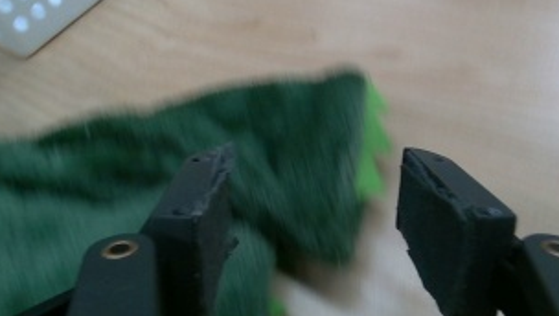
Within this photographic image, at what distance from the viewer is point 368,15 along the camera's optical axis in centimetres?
23.0

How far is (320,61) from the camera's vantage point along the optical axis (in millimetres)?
217

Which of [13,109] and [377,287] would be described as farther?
[13,109]

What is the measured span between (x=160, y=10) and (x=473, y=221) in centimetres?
27.5

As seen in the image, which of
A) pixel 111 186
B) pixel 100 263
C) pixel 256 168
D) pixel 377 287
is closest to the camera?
pixel 100 263

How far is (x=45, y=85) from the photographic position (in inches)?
10.43

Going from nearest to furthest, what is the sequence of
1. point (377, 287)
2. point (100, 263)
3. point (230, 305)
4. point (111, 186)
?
point (100, 263) < point (230, 305) < point (377, 287) < point (111, 186)

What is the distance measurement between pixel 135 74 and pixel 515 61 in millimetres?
211

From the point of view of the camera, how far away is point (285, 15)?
24.9 cm

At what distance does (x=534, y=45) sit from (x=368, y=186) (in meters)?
0.11

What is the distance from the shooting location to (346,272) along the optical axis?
0.484 ft

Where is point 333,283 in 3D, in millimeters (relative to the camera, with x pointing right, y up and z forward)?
(20, -46, 146)

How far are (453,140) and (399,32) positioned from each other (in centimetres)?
7.7

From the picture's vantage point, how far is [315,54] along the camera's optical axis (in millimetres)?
221

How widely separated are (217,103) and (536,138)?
0.450 ft

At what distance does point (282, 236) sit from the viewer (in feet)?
0.50

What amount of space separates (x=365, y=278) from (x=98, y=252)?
10.3 centimetres

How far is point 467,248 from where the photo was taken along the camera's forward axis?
7.1cm

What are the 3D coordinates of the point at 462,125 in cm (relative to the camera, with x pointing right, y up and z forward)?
(7.9, 1.4, 17.3)

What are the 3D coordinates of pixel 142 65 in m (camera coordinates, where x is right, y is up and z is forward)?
(-0.087, 0.059, 0.254)

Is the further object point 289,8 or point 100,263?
point 289,8

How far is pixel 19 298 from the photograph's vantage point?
137 mm
